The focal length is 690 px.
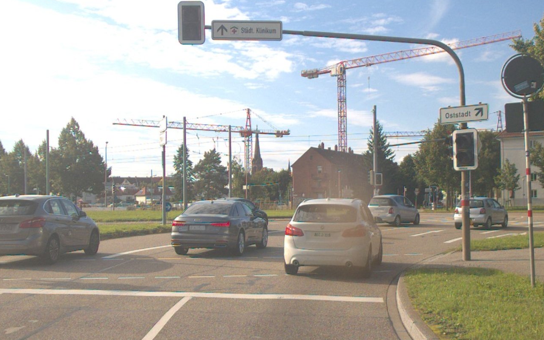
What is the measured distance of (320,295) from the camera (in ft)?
36.2

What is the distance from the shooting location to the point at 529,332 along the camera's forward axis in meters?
6.96

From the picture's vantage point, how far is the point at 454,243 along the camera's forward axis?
23409 millimetres

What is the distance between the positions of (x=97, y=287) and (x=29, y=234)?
3894 mm

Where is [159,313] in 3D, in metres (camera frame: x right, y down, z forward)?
(-1.52, 1.86, 9.25)

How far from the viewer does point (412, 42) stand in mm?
17666

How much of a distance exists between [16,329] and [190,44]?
398 inches

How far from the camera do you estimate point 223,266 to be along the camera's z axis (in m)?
15.7

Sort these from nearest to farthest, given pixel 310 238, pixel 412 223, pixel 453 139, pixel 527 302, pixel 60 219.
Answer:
pixel 527 302 < pixel 310 238 < pixel 60 219 < pixel 412 223 < pixel 453 139

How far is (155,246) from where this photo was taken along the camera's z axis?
21.7 m

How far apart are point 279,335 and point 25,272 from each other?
8.30 m

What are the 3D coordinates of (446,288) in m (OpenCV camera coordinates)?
(2.64, 1.71, 10.34)

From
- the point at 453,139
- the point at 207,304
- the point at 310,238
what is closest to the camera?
the point at 207,304

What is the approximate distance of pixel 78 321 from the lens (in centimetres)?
863

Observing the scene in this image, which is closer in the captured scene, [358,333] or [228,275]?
[358,333]

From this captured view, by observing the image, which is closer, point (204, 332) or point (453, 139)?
point (204, 332)

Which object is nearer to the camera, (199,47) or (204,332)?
(204,332)

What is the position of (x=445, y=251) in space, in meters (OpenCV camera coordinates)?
(5.05, 2.27, 19.98)

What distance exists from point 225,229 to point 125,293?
267 inches

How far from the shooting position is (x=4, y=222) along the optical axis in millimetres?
14887

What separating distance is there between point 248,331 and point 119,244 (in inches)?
617

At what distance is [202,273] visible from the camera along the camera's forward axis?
14340mm

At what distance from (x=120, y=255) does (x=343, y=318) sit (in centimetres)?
1071
